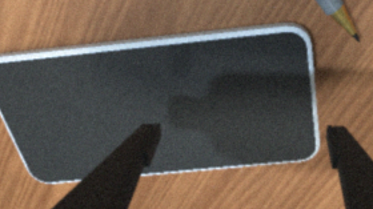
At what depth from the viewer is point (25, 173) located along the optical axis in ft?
0.878

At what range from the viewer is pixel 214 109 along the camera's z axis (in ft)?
0.703

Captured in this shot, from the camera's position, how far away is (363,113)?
0.686 ft

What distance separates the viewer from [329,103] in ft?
0.688
